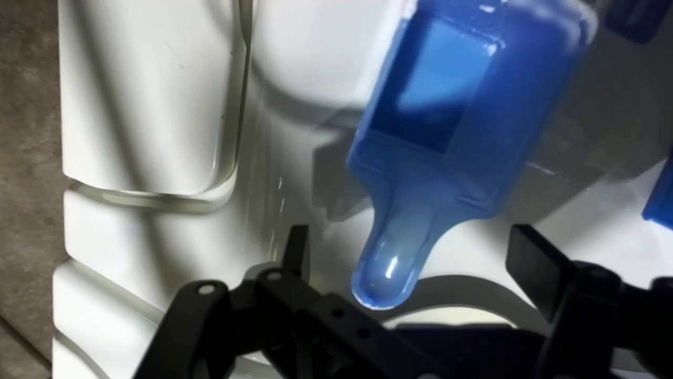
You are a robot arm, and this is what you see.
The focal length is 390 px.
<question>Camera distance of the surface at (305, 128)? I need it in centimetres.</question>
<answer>Depth: 18.2 cm.</answer>
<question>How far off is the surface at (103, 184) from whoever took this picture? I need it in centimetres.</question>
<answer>About 24.2 cm from the camera.</answer>
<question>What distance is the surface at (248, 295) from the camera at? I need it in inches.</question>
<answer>It's 4.5 in away.</answer>
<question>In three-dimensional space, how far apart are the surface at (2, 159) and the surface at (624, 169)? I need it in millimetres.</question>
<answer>It comes to 1351 mm.</answer>
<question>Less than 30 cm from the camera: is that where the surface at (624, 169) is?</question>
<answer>yes</answer>
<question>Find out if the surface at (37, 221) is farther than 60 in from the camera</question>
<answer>no</answer>
